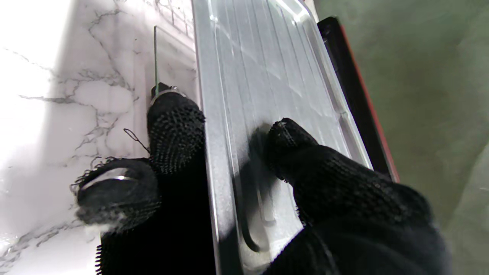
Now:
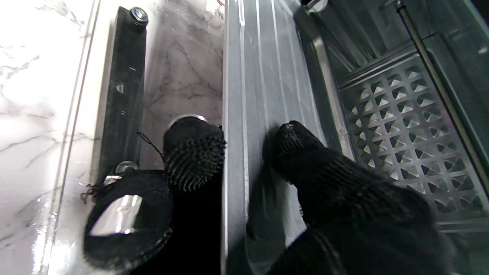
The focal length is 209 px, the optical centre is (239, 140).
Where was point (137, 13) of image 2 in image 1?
[173, 90]
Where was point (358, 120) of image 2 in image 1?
hidden
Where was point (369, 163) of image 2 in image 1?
hidden
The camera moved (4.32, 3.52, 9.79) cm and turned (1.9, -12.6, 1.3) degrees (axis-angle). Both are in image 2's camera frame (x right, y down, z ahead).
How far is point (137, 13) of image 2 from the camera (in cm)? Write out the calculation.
Match in image 1: (173, 90)
Lens distortion: small
With the camera's turn undone = (173, 90) rotated by (-1.9, 12.6, -1.3) degrees = (220, 100)
Shift in y = 100 - 13 = 87 px
Pixels from centre = 100 - 140 = -40 px
Depth = (focal length * move down - pixels from centre * move ahead) / shift = (209 * 3.52 - (-40) * 9.79) / 87 = (735.68 - (-391.6)) / 87 = 1127.28 / 87 = 13.0 cm
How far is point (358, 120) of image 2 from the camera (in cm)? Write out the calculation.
Match in image 1: hidden, so can't triangulate
Estimated depth: about 30.7 cm
